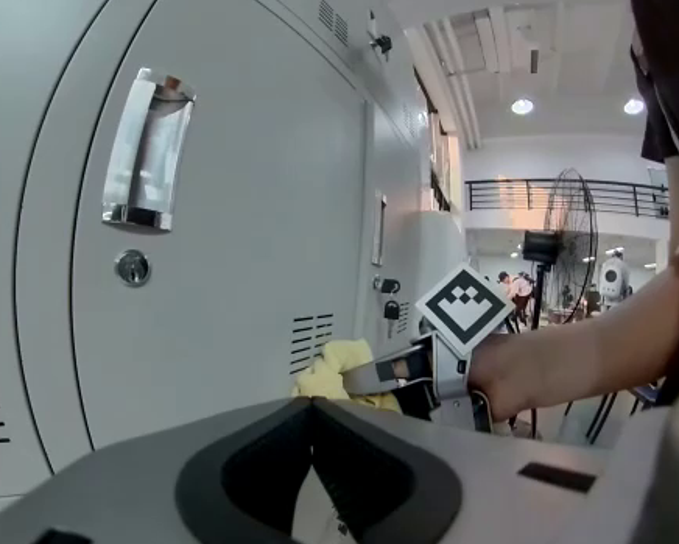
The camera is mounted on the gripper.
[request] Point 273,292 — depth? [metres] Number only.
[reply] 0.201
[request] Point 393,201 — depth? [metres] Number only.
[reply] 0.406
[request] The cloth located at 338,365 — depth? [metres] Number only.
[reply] 0.244
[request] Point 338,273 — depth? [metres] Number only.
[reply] 0.286
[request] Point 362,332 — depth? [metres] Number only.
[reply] 0.328
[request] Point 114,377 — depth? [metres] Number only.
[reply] 0.094
